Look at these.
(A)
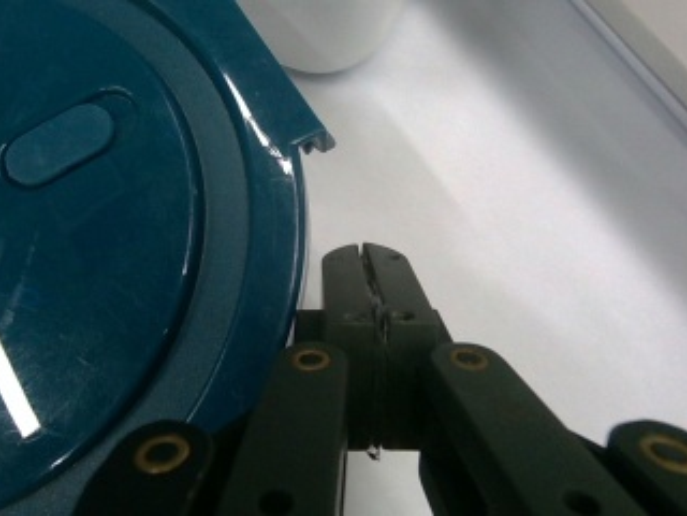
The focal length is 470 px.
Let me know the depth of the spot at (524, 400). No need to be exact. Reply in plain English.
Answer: The camera is separated from the spot at (524, 400) by 0.06m.
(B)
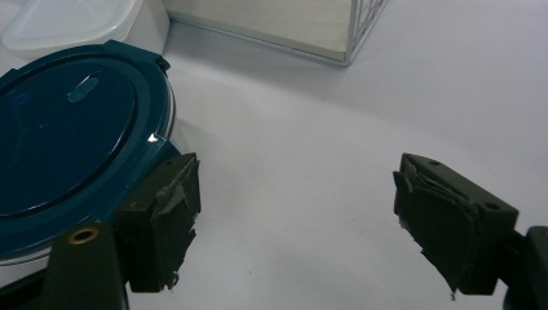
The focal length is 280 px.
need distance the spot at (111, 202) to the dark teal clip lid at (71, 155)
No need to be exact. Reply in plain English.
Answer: The segment joining the spot at (111, 202) and the dark teal clip lid at (71, 155) has a length of 0.04m.
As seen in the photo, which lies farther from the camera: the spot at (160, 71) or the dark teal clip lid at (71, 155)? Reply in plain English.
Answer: Comparing the spot at (160, 71) with the dark teal clip lid at (71, 155), the object at greater depth is the spot at (160, 71).
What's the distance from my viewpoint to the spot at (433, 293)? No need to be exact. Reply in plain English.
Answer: The range from the camera to the spot at (433, 293) is 0.16m.
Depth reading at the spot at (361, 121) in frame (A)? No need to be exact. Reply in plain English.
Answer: The camera sees the spot at (361, 121) in frame (A) at a depth of 0.17m.
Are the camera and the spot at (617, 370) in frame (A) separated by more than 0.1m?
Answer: Yes.
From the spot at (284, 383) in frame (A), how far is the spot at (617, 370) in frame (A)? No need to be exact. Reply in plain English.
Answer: The vector from the spot at (284, 383) in frame (A) to the spot at (617, 370) in frame (A) has a length of 0.13m.
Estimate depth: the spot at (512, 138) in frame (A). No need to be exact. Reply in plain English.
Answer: The photo places the spot at (512, 138) in frame (A) at a depth of 0.17m.
